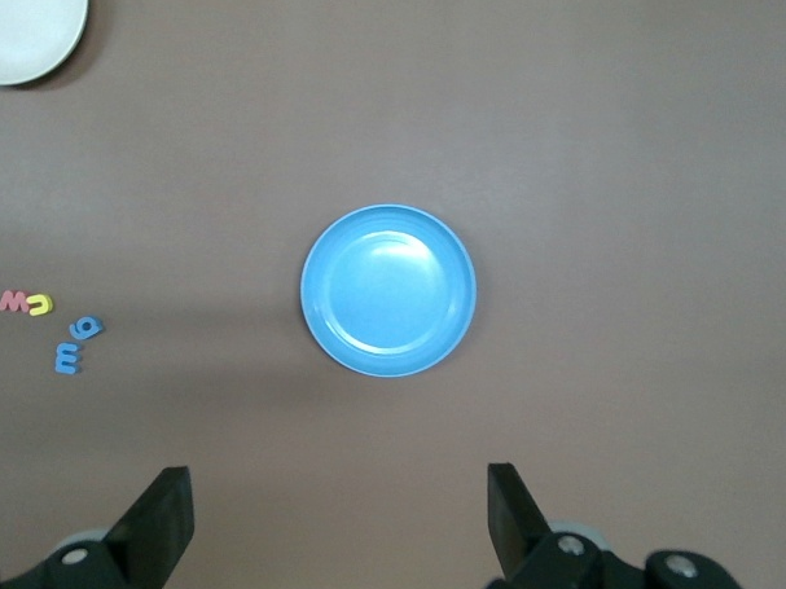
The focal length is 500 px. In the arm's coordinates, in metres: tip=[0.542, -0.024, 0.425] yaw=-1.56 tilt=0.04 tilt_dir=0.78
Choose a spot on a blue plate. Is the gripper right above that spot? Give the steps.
Blue plate: pixel (390, 291)
Spot straight below the gripper: (370, 307)
Gap right in the image ~ 0.023 m
Gap up in the image ~ 0.018 m
Image right, in the arm's axes = (cos(yaw), sin(yaw)) = (cos(-1.56), sin(-1.56)) = (0.011, -1.000)
Image up, in the arm's axes = (-sin(yaw), cos(yaw)) = (1.000, 0.011)
Move = gap right * image right + gap up * image up = 0.023 * (0.011, -1.000) + 0.018 * (1.000, 0.011) = (0.018, -0.023) m
Target = tip + move = (0.542, -0.024) + (0.018, -0.023) = (0.560, -0.047) m
Distance to move = sqrt(0.018**2 + (-0.023)**2) = 0.029 m
Lined up (within 0.02 m)? 0.029 >= 0.02, so no
